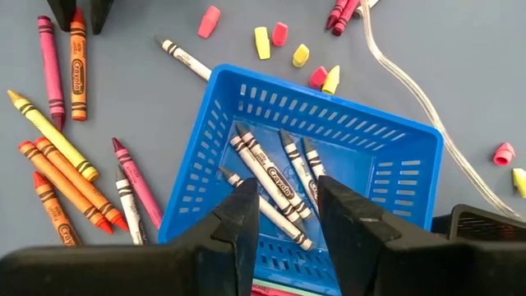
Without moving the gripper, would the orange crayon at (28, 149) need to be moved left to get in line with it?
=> no
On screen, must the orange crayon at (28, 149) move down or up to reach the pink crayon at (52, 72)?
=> up
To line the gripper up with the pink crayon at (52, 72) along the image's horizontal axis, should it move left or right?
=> left
